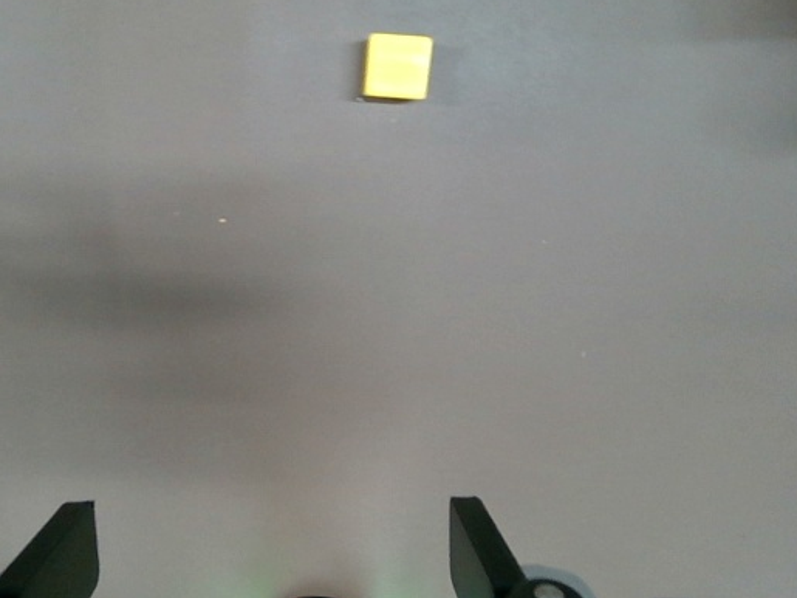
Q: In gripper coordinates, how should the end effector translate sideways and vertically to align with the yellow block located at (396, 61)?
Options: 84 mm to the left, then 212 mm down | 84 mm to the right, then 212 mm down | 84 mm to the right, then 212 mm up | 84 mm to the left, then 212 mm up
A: 84 mm to the right, then 212 mm up
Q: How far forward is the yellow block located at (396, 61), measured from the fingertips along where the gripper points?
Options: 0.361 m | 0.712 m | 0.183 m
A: 0.361 m
